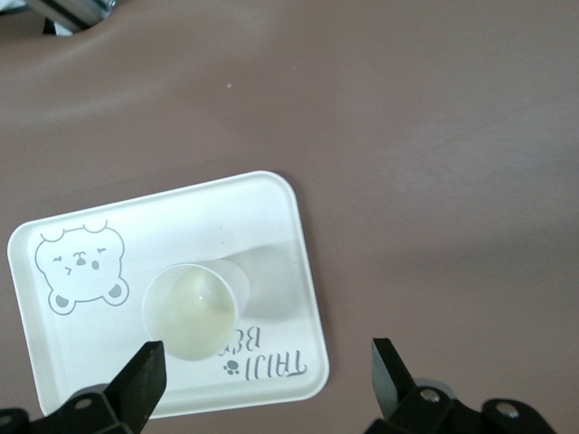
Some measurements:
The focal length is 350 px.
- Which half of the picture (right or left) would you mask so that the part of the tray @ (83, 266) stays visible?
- right
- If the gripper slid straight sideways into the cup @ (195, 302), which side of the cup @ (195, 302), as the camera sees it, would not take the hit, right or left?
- left
